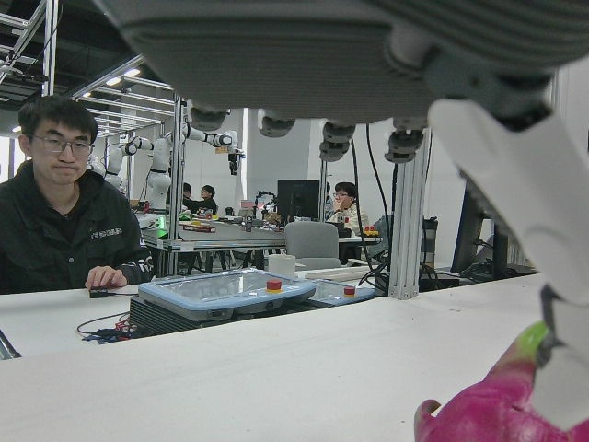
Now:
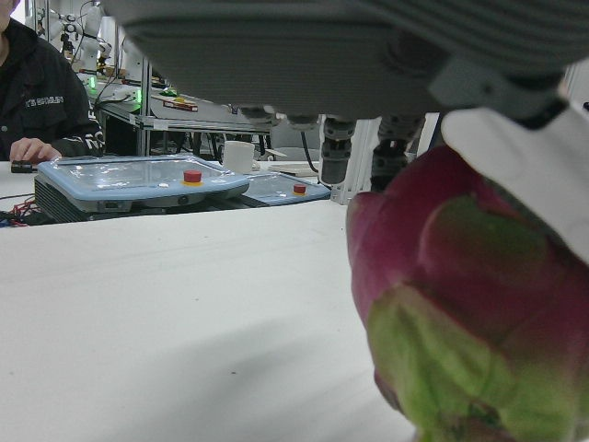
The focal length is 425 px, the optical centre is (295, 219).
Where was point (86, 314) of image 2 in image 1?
[265, 391]
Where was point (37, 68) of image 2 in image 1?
[102, 206]
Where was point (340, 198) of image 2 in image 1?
[398, 294]
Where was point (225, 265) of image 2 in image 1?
[340, 351]
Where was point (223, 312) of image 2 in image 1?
[363, 384]
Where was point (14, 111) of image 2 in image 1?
[81, 245]
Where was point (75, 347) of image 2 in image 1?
[275, 413]
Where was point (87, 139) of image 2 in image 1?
[140, 264]
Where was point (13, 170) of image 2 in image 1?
[91, 296]
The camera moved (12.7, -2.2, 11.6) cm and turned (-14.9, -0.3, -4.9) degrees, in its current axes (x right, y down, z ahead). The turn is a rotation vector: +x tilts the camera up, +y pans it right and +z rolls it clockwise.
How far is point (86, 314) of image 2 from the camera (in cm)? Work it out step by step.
Match in image 1: (265, 391)
Lens distortion: small
With the camera's turn undone = (265, 391) rotated by (14.9, 0.3, 4.9) degrees = (260, 269)
Shift in x = 260 − 86 = 174 px
Pixels from centre = 260 − 295 = -35 px
Depth = (focal length × move right − pixels from centre × move ahead) / shift = (425 × 12.7 − (-35) × 11.6) / 174 = (5397.5 − (-406)) / 174 = 5803.5 / 174 = 33.4 cm
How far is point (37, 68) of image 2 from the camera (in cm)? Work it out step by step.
Match in image 1: (102, 206)
Lens distortion: small
With the camera's turn undone = (102, 206) rotated by (14.9, 0.3, 4.9) degrees = (102, 75)
Shift in x = 102 − 37 = 65 px
Pixels from centre = 102 − 295 = -193 px
Depth = (focal length × move right − pixels from centre × move ahead) / shift = (425 × 12.7 − (-193) × 11.6) / 65 = (5397.5 − (-2238.8)) / 65 = 7636.3 / 65 = 117.5 cm
